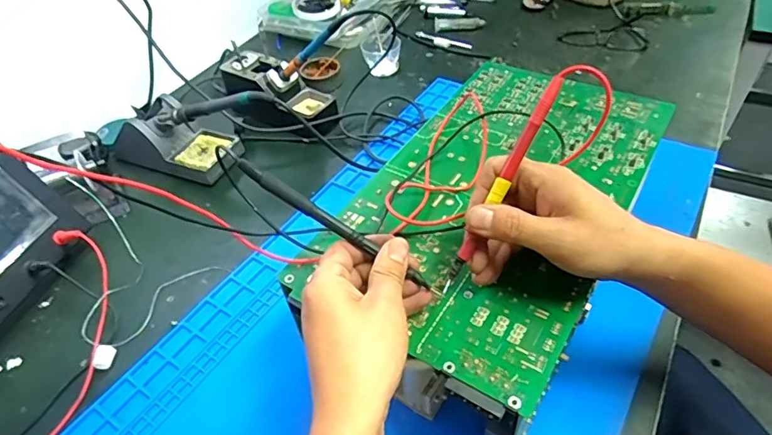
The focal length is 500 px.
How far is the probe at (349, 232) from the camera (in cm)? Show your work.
Edge pixels: (236, 161), (440, 294)
Physical size ≈ 16.8 cm
Size in the image = sqrt((440 - 236)^2 + (294 - 161)^2) = 244 px
Depth = focal length * physical size / size in the image = 500 * 16.8 / 244 = 34.4 cm
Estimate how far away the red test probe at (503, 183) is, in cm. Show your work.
Edge pixels: (560, 77), (443, 292)
Physical size ≈ 16.8 cm
Size in the image = sqrt((560 - 443)^2 + (292 - 77)^2) = 245 px
Depth = focal length * physical size / size in the image = 500 * 16.8 / 245 = 34.3 cm
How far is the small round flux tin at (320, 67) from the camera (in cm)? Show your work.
Edge pixels: (299, 72), (340, 65)
Physical size ≈ 6.8 cm
Size in the image = sqrt((340 - 299)^2 + (72 - 65)^2) = 42 px
Depth = focal length * physical size / size in the image = 500 * 6.8 / 42 = 81.0 cm
